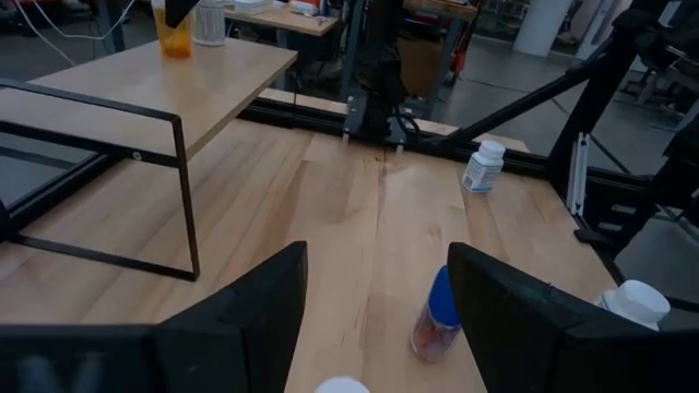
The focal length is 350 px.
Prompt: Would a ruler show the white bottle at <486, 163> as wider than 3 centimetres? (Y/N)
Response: Y.

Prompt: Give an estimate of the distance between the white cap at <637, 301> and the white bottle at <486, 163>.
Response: 29.7 centimetres.

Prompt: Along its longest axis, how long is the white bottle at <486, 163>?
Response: 9.2 centimetres.

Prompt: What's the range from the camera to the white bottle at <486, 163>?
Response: 57.9 centimetres.

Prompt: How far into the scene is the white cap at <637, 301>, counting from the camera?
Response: 33.3 centimetres.

